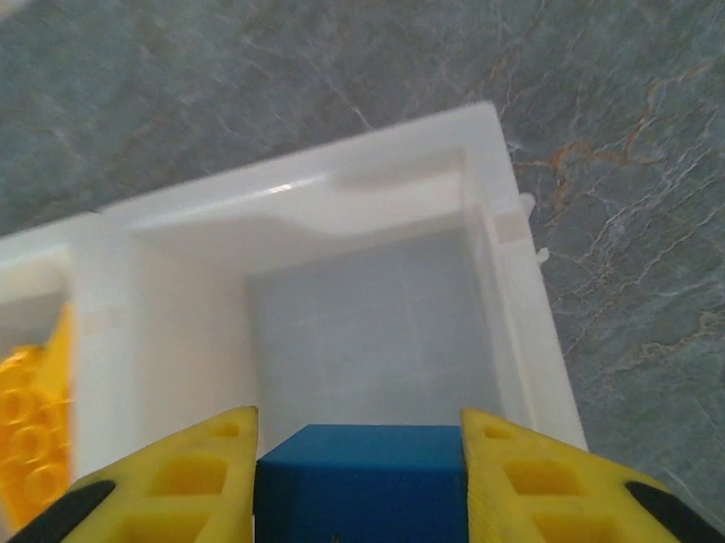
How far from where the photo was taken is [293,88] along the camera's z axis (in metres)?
0.22

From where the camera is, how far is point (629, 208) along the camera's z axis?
176 millimetres

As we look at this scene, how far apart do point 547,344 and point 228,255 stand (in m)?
0.12

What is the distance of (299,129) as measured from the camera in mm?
217

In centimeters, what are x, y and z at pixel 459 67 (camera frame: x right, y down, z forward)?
(4.3, -9.3, 20.4)

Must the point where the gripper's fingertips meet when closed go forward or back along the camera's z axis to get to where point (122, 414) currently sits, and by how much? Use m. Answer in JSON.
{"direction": "forward", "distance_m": 0.025}

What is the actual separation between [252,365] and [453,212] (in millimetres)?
108

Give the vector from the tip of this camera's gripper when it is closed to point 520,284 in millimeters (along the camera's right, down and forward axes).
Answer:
(36, -31, 12)

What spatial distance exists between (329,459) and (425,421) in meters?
0.11

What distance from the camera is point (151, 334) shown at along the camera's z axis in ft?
0.44

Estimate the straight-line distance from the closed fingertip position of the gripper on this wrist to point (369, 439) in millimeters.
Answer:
11

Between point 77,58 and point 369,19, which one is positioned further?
point 77,58

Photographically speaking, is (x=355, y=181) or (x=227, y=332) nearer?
(x=355, y=181)

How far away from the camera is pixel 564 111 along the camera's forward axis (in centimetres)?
18.9

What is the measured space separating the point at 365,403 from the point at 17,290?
0.457 ft

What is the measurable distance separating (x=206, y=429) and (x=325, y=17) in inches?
8.51

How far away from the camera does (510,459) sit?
0.07 metres

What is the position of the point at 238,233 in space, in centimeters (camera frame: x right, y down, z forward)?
(-4.3, -1.1, 14.7)

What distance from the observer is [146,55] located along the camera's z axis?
0.25 m

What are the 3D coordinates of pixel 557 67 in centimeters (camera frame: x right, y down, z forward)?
(8.4, -8.9, 19.4)

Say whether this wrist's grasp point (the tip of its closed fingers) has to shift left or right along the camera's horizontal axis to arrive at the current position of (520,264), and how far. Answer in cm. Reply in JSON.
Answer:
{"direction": "right", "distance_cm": 3.6}

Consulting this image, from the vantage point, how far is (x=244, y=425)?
82 mm

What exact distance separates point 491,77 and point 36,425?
0.763 ft

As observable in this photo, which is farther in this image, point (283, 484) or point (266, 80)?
point (266, 80)

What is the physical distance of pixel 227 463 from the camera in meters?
0.07

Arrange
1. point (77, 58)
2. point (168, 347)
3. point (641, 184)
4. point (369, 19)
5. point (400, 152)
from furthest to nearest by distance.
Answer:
point (77, 58)
point (369, 19)
point (641, 184)
point (168, 347)
point (400, 152)

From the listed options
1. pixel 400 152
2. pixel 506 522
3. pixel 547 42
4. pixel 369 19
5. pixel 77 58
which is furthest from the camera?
pixel 77 58
